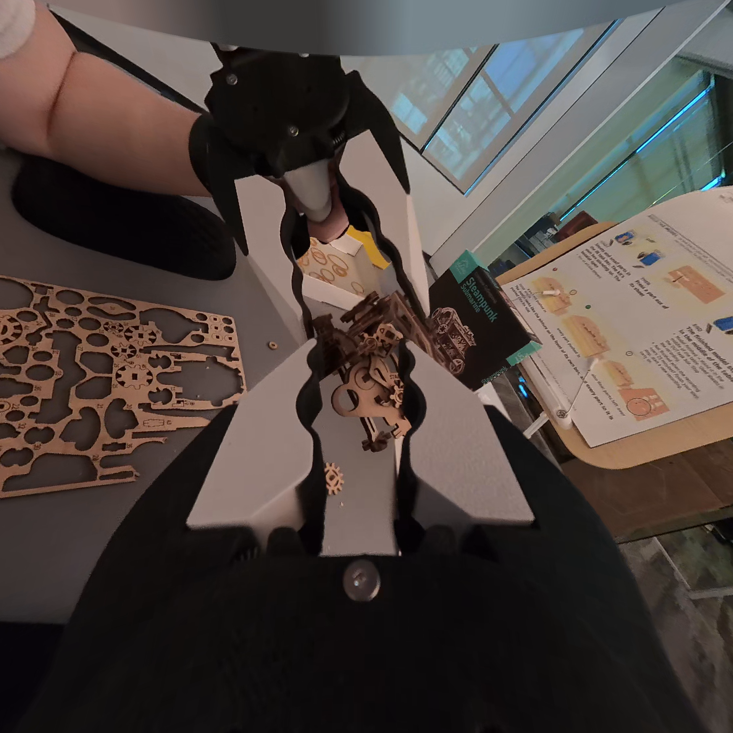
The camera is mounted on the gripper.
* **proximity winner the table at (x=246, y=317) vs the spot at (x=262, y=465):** spot at (x=262, y=465)
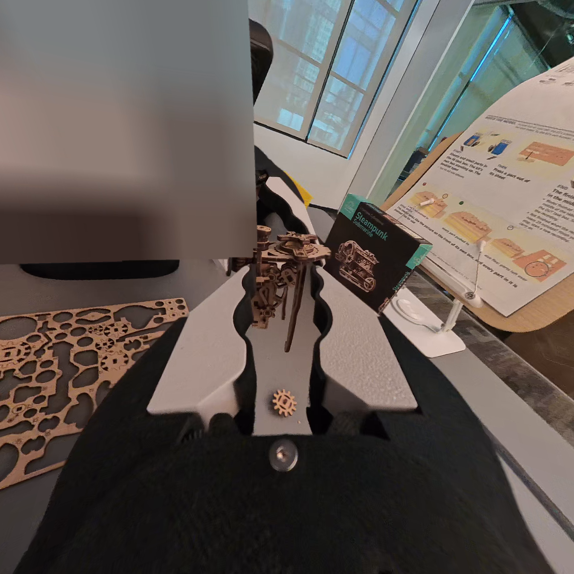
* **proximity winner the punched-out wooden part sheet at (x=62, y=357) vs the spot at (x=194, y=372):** spot at (x=194, y=372)
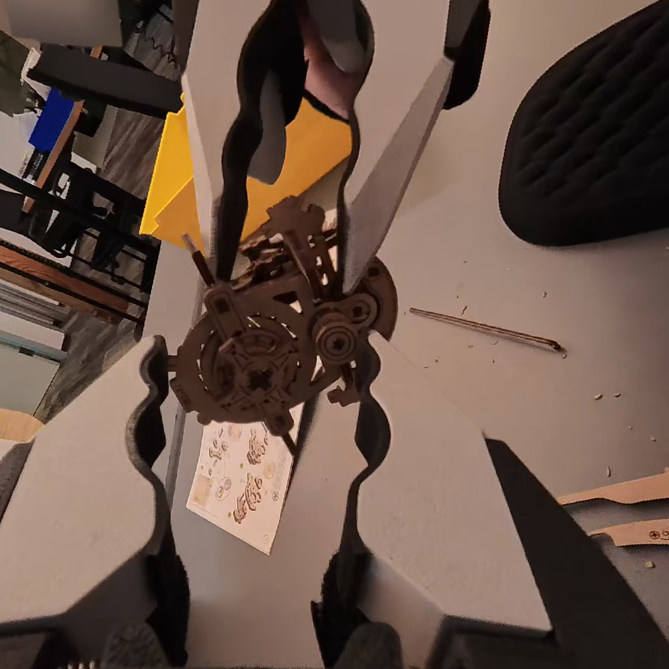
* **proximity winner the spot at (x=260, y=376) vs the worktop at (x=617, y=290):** spot at (x=260, y=376)
